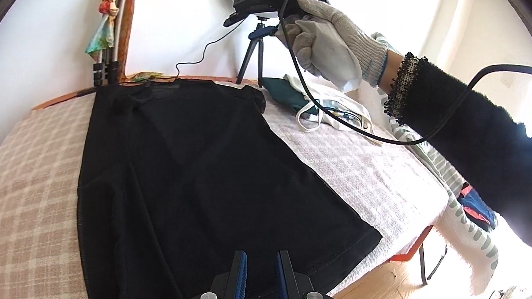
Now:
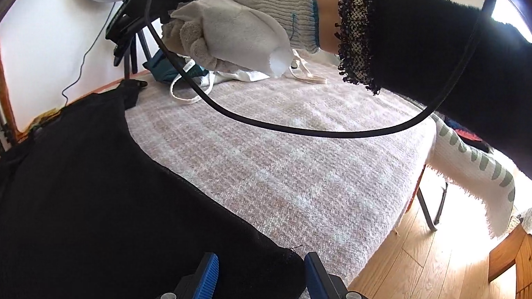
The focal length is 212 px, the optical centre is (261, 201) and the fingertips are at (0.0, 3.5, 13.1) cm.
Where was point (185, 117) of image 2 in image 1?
[307, 140]
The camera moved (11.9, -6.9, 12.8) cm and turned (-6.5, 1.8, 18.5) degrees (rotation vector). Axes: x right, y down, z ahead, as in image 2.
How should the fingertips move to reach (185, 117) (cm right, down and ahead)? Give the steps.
In image 1: (307, 140)
Lens distortion: too large to triangulate
Depth by eye ≈ 23.1 cm
Right of the camera ≈ -9.2 cm
Down from the camera ≈ -10.3 cm
From the fingertips = (right, down, depth) - fingertips = (-9.2, -10.3, 23.1) - (0.0, 3.5, 13.1) = (-9.2, -13.8, 10.0) cm
Between the fingers? no
